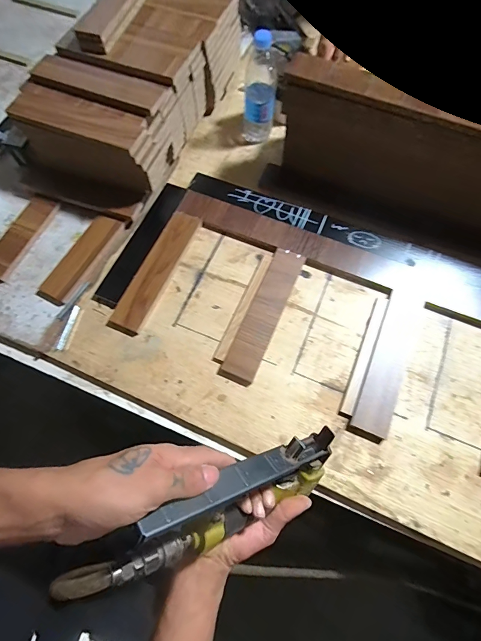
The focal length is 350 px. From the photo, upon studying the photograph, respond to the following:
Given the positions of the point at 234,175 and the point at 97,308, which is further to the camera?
the point at 234,175

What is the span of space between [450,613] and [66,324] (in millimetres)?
1526

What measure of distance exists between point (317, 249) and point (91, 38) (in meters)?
0.611

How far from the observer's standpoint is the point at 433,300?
65.8 centimetres

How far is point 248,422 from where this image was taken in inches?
23.45

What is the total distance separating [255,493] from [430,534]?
1.151ft

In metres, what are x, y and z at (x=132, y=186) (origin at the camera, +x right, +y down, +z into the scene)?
(-0.219, -0.272, 0.717)

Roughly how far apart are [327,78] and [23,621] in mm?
776

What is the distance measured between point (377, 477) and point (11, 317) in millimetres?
713

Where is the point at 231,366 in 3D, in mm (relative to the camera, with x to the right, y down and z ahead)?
(-16, 81, 624)

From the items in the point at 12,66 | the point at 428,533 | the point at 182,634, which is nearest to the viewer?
the point at 182,634

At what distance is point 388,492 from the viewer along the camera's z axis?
55.4 centimetres

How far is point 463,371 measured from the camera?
625 millimetres

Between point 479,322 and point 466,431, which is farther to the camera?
point 479,322

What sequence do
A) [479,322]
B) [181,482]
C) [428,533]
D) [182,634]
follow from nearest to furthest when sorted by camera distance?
[181,482]
[182,634]
[428,533]
[479,322]

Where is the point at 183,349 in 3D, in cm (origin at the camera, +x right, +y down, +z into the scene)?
(-10.5, 5.2, 64.5)

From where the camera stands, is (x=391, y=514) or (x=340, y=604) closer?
(x=391, y=514)

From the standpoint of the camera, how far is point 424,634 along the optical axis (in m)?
1.213

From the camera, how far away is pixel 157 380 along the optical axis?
62.7 centimetres

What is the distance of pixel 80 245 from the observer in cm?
71.1

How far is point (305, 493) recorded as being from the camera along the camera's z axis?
406 millimetres

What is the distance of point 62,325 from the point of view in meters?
0.664

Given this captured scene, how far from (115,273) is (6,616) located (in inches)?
21.78
